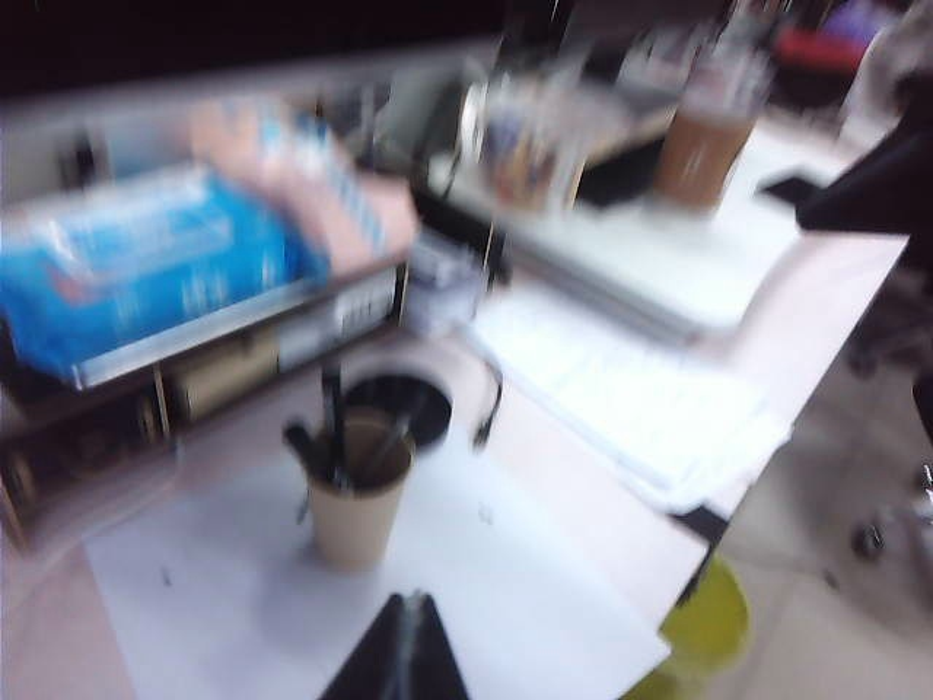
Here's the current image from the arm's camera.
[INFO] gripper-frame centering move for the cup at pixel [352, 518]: Left by 3.0 inches, down by 9.0 inches.
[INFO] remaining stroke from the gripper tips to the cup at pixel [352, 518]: 10.4 inches.
